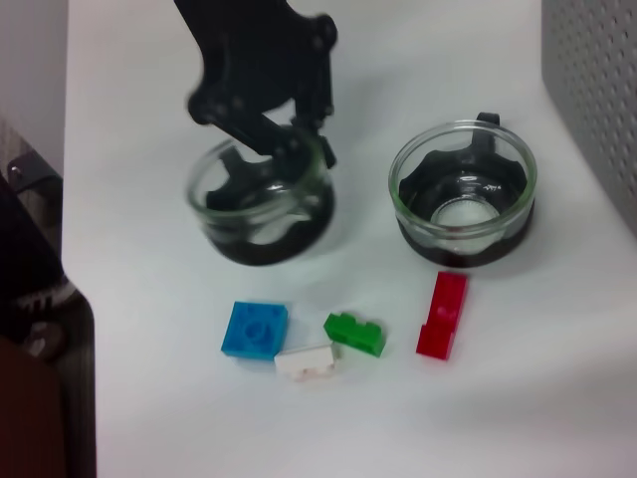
<question>Report the depth difference of pixel (x=382, y=138) with respect to pixel (x=419, y=416). Answer in mm.</question>
<answer>104</answer>
<question>Which is more close to camera, pixel (x=46, y=73) or pixel (x=613, y=383)?</question>
<answer>pixel (x=613, y=383)</answer>
<question>Give me the range from the camera to pixel (x=290, y=31). Answer in mm.</question>
<answer>295</answer>
